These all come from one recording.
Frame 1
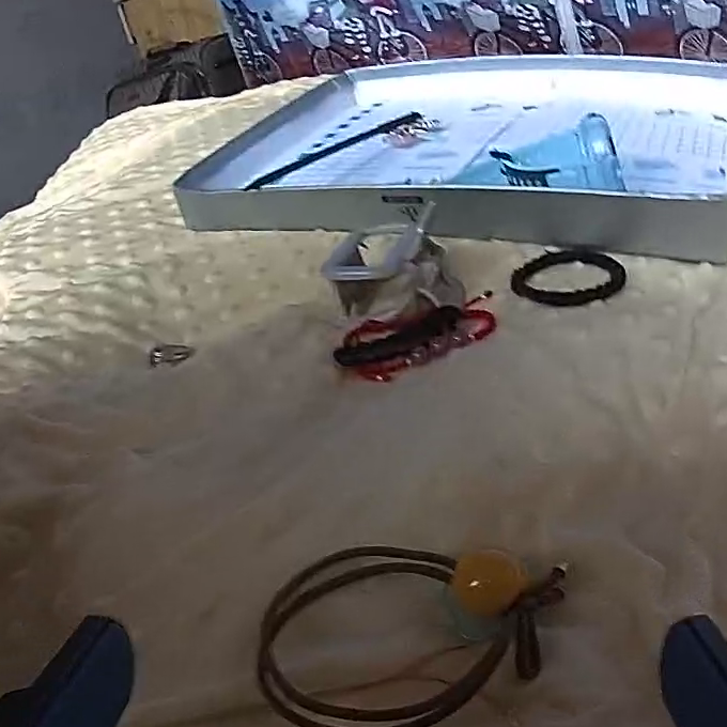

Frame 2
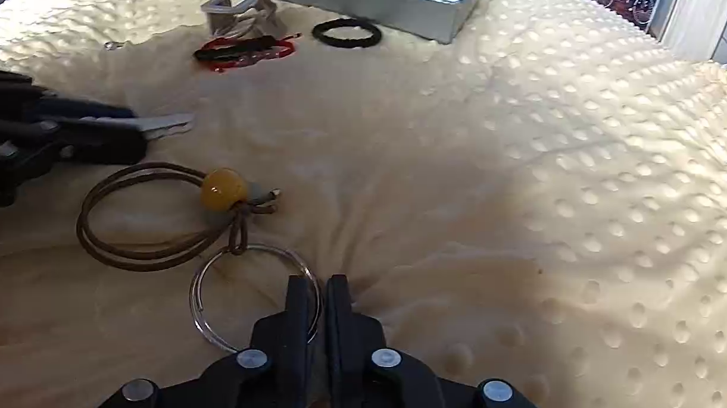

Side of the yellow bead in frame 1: right.
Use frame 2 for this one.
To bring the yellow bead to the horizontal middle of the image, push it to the right.
